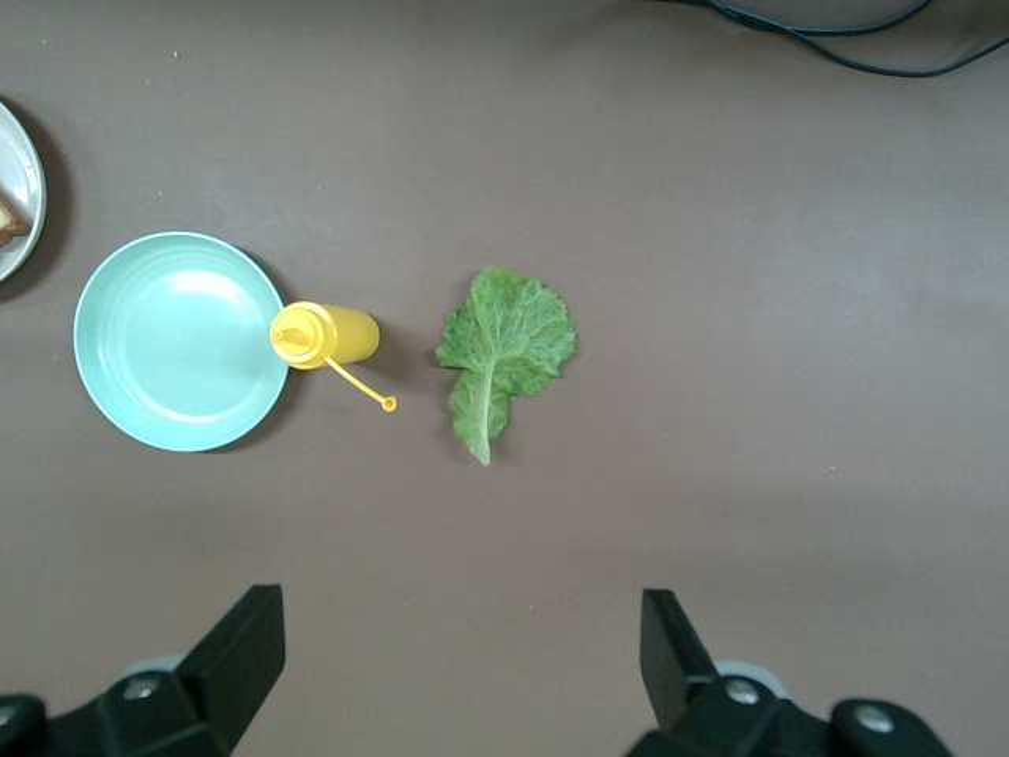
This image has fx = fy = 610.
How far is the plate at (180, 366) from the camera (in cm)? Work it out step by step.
Actual size ≈ 19.9 cm
Edge pixels: (169, 232), (189, 450)
Apparent size = sqrt((189 - 169)^2 + (450 - 232)^2) = 219 px
Distance from the camera = focal length * actual size / apparent size = 610 * 19.9 / 219 = 55.4 cm
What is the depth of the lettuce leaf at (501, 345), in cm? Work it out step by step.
Actual size ≈ 14.1 cm
Edge pixels: (450, 409), (547, 289)
Apparent size = sqrt((547 - 450)^2 + (409 - 289)^2) = 154 px
Distance from the camera = focal length * actual size / apparent size = 610 * 14.1 / 154 = 55.9 cm
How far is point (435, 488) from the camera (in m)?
0.583
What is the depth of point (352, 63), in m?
0.552
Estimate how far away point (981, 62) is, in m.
0.544
